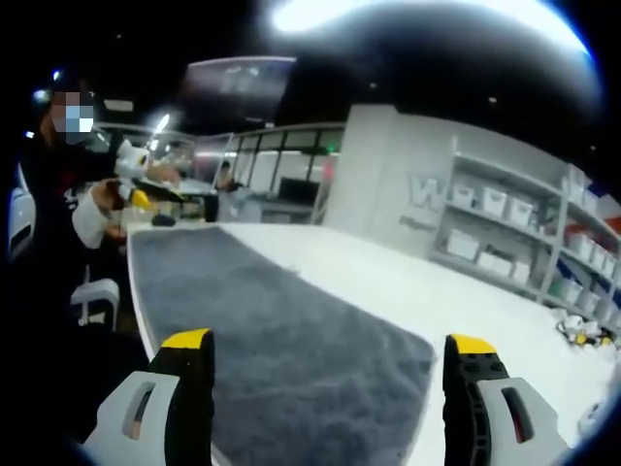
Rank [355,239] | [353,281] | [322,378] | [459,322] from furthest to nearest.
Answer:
[355,239], [353,281], [459,322], [322,378]

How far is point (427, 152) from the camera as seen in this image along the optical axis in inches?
97.92

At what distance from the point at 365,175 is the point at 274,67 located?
2.374 metres

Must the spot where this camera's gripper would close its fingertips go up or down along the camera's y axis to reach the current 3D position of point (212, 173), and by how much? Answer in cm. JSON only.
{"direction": "up", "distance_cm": 33.0}

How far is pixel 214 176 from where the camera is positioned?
2.306ft

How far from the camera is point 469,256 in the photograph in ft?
6.383

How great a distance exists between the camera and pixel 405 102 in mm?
2503

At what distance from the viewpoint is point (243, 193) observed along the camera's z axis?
2.524 m

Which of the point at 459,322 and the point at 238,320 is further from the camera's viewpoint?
the point at 459,322

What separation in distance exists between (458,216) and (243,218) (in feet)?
9.298

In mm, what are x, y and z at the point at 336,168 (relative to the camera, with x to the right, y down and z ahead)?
(209, -1146, 3083)

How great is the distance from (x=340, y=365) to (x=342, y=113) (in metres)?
4.207

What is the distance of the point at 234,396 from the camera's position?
0.137 metres

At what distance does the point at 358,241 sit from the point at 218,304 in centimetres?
92.4

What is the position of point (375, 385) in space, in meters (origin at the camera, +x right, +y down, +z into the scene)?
(0.060, 0.164, 0.188)

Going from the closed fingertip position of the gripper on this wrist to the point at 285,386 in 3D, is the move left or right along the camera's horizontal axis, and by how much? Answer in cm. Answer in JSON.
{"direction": "left", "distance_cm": 4.9}

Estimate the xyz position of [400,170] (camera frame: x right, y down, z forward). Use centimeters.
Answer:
(112.2, -103.6, 272.3)

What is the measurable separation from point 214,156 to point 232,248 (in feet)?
1.529

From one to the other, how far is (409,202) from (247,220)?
2190 mm

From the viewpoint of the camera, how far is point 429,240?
2.531m

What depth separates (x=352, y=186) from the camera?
2.947m

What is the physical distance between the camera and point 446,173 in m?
2.360

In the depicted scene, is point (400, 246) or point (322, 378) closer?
point (322, 378)

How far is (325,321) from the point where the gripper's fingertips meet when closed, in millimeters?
194

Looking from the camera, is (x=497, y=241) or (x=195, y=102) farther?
(x=497, y=241)

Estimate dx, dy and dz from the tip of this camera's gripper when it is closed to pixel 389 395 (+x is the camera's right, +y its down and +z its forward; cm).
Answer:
(6.3, 11.5, 4.6)

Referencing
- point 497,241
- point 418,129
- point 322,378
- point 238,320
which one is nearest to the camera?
point 322,378
